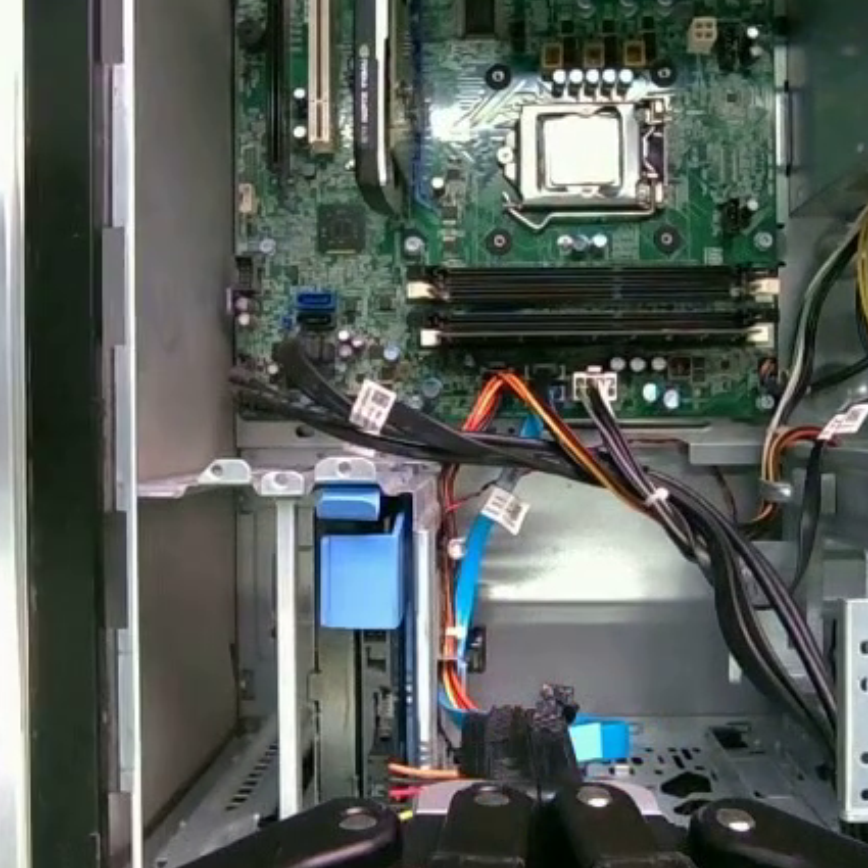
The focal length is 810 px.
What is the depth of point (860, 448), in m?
0.277
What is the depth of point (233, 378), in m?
0.340
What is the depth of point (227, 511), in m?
0.368
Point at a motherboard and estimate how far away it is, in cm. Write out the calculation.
Position in the image: (507, 154)
Edges: (237, 173), (775, 173)
Size in pixels = 775 - 237 = 538 px
Real size ≈ 24.2 cm
Depth = focal length · real size / size in pixels = 810 · 24.2 / 538 = 36.4 cm
